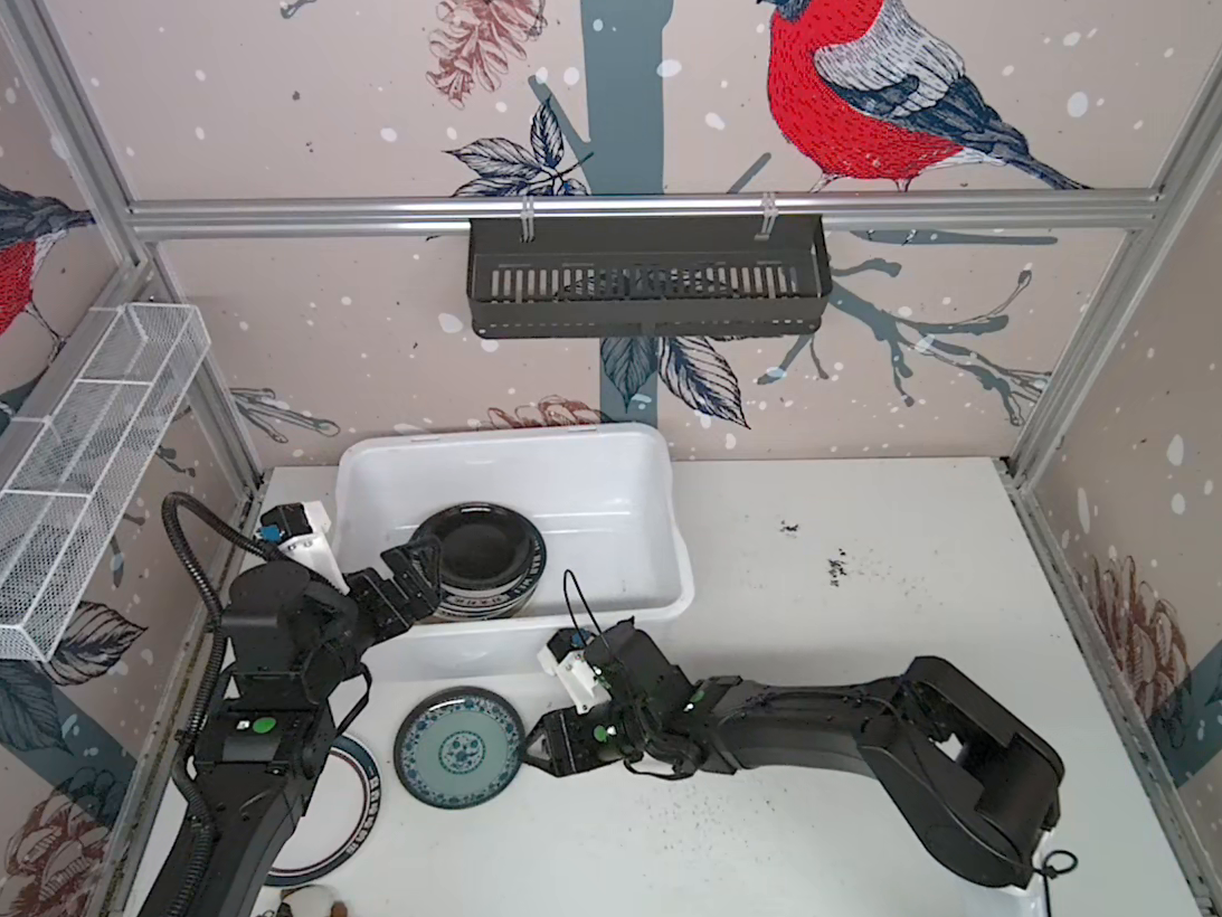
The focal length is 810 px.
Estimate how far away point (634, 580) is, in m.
1.11
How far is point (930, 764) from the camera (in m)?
0.52
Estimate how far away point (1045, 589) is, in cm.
110.7
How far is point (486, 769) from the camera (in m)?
0.93
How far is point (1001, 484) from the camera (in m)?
1.24
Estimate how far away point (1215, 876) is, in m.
0.90
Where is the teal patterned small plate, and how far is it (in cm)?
(458, 746), 95.1 cm
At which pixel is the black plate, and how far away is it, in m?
(495, 537), 1.114 m
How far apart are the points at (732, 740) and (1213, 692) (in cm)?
60.2
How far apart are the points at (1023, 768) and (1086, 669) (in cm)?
59.1
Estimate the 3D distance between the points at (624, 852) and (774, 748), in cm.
29.9
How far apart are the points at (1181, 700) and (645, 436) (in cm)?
71.3
